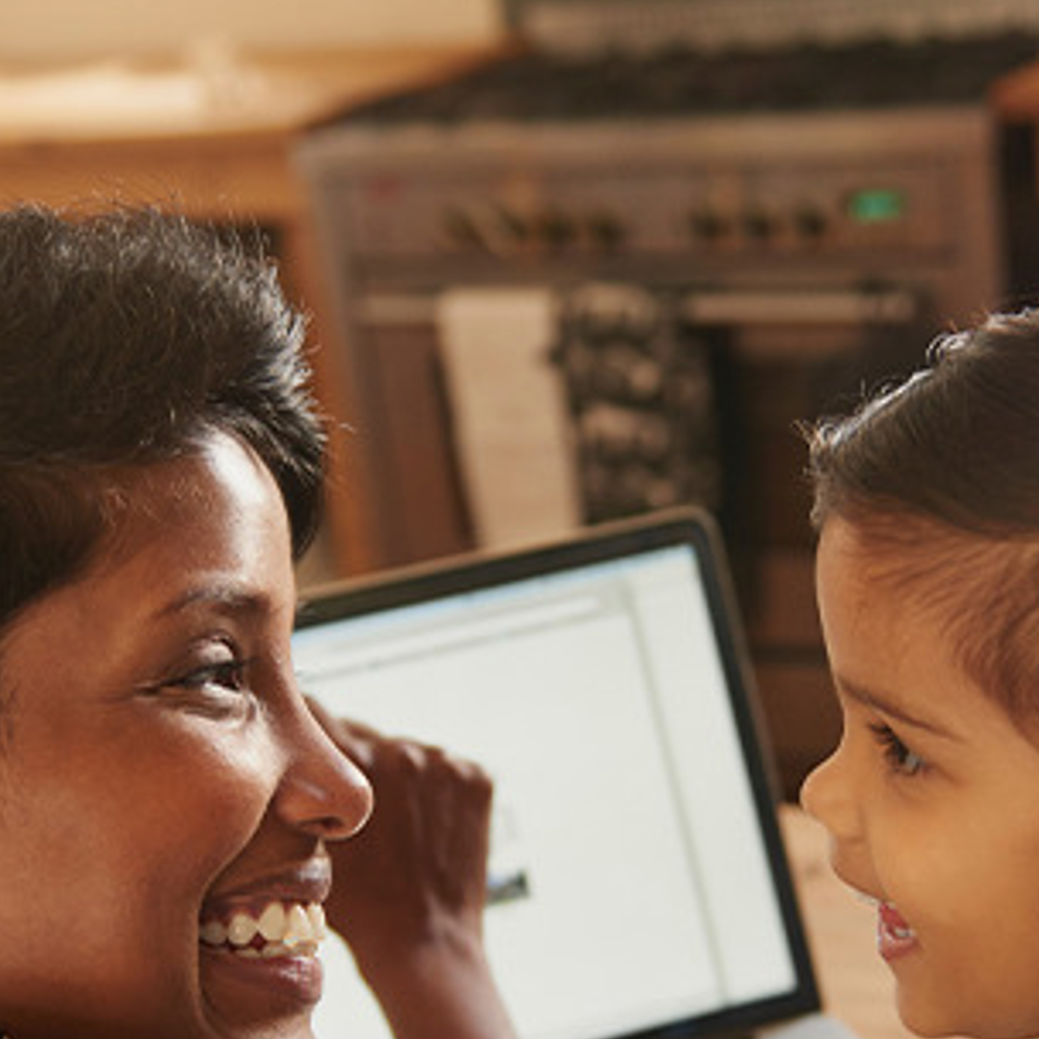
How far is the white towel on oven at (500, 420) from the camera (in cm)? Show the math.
Endpoints: (492, 288), (526, 546)
Real span: about 35.7 cm
Span in pixels = sqrt((526 - 492)^2 + (546 - 288)^2) = 260 px
Focal length: about 2390 px
Depth = focal length * real span / span in pixels = 2390 * 35.7 / 260 = 328.2 cm
